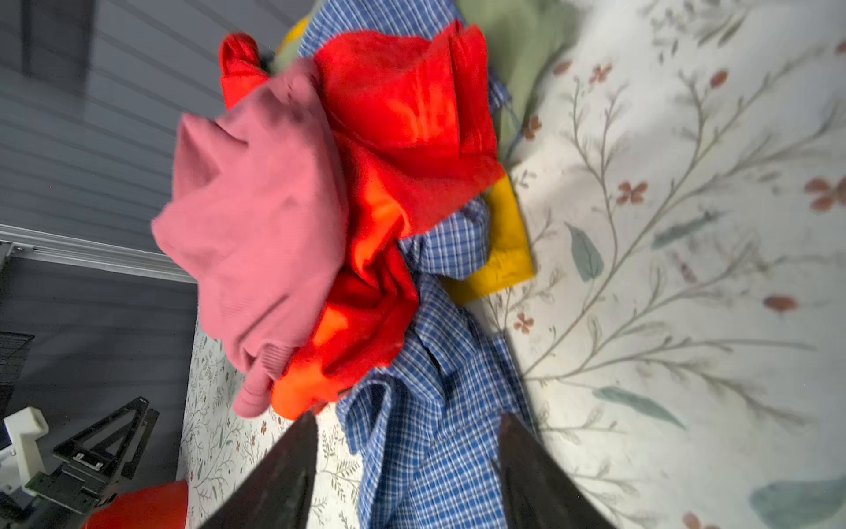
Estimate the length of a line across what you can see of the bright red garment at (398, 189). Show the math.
Real size ≈ 19.4 cm
Endpoints: (377, 366), (417, 38)
Apparent size = √((417 − 377)² + (366 − 38)²) = 330 px
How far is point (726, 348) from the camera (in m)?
0.121
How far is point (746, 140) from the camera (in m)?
0.129
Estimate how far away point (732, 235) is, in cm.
12.7
